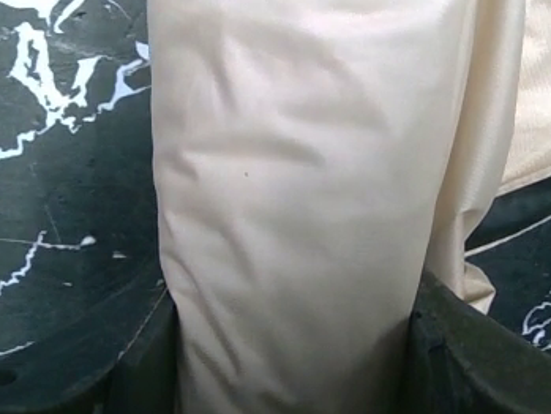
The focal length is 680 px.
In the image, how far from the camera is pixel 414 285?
0.105m

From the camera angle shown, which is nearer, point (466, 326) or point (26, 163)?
point (466, 326)

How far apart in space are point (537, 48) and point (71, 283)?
10.9cm

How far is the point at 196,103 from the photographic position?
0.101m

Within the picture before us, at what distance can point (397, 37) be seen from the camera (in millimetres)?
90

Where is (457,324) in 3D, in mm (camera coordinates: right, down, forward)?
(26, 17, 97)

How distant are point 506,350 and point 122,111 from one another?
0.307ft

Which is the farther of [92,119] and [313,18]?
[92,119]

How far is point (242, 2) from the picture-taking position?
94mm

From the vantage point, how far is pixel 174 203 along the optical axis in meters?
0.105

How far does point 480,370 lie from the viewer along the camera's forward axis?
79 mm

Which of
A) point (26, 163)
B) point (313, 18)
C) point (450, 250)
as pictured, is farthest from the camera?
point (26, 163)

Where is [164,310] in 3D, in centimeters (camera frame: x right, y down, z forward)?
(-1.7, 1.6, 10.8)

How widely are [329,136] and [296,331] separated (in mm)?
29

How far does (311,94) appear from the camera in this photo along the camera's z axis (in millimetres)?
92

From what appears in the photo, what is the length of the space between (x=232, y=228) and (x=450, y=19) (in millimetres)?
42

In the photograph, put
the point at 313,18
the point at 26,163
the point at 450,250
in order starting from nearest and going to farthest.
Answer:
the point at 313,18 < the point at 450,250 < the point at 26,163

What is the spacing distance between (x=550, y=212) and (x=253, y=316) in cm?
10.0

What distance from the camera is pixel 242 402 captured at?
105mm

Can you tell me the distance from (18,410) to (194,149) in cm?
5.1

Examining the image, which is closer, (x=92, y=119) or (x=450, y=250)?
(x=450, y=250)

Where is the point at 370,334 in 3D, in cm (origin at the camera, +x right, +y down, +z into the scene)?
(1.4, 1.9, 10.3)

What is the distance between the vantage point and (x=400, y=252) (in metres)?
0.099
